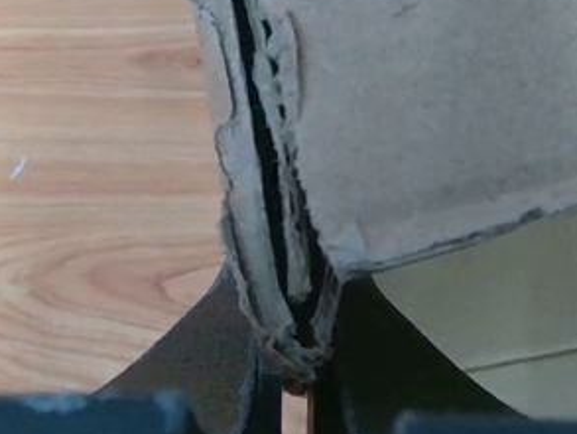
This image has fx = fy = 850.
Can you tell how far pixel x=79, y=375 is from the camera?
0.248 m.

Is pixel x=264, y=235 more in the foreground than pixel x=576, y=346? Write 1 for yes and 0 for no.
1

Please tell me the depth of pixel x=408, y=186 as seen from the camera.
0.067 m.

